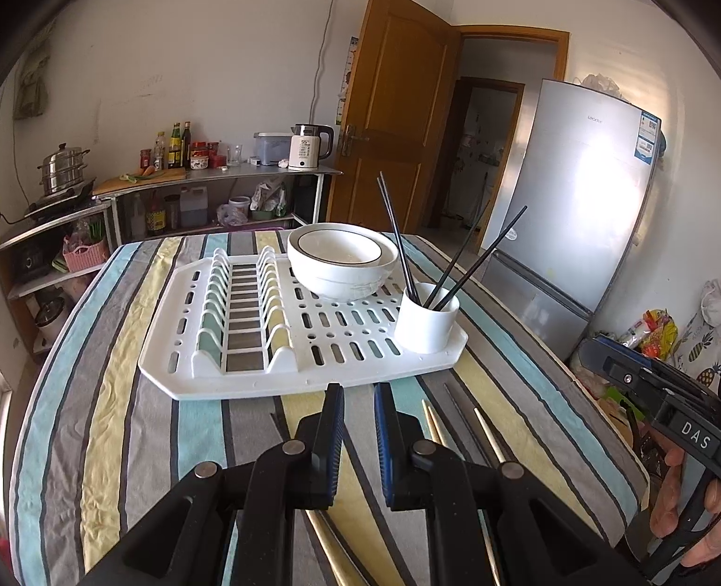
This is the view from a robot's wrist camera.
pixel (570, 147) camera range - 70.5cm.
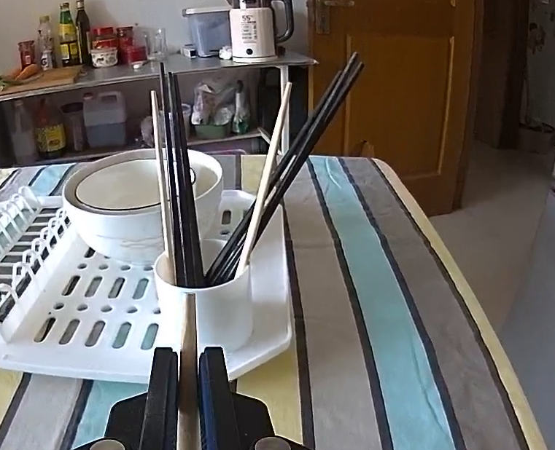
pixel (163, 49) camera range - 153.7cm.
